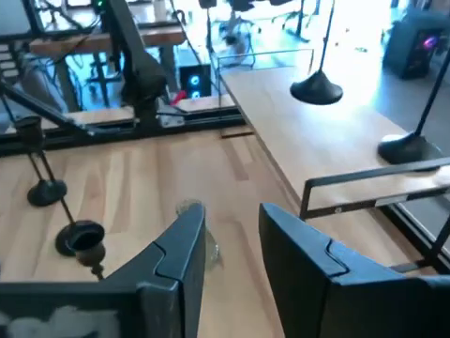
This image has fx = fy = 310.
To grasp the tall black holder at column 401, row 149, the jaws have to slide right.
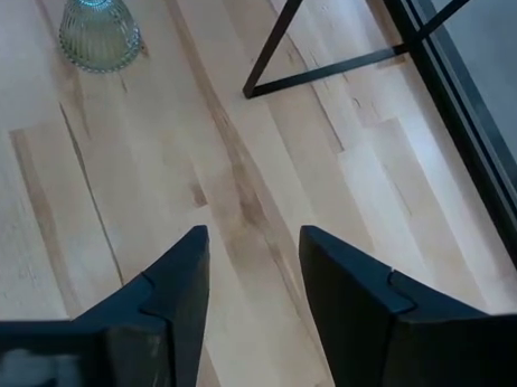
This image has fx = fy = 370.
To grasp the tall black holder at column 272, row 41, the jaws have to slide right.
